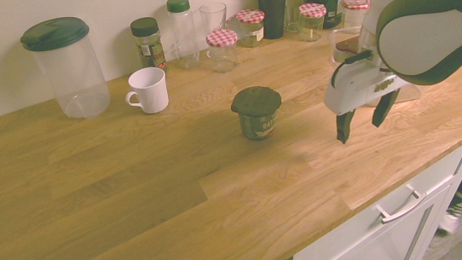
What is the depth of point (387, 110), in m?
0.61
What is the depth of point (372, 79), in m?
0.52
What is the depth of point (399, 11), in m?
0.35
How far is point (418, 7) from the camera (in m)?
0.34
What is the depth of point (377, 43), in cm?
48.0
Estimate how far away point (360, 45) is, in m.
0.52
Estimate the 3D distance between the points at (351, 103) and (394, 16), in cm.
19.4
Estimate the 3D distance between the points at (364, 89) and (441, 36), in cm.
20.4
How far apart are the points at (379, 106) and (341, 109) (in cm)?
15.1
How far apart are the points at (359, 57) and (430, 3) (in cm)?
16.9
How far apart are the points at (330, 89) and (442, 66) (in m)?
0.19
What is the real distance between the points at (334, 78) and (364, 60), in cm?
5.6
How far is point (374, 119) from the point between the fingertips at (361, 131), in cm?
4.1
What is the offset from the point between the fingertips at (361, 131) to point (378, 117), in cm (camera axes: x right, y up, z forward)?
3.3, 2.7, 0.7
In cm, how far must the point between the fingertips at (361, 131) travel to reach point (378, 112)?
4.8
